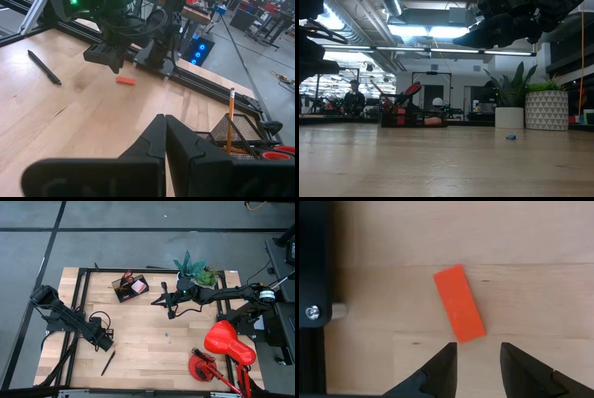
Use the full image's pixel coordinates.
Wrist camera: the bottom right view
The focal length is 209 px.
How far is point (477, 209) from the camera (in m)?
0.139
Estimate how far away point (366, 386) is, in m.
0.162
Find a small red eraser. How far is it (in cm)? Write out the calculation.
Location: (459, 303)
Endpoints: (446, 269), (472, 339)
Size in pixels = sqrt((472 - 446)**2 + (339 - 269)**2) = 75 px
Actual size ~ 5.1 cm
Distance = focal length * actual size / size in pixels = 209 * 5.1 / 75 = 14.2 cm
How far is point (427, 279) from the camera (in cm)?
14.8
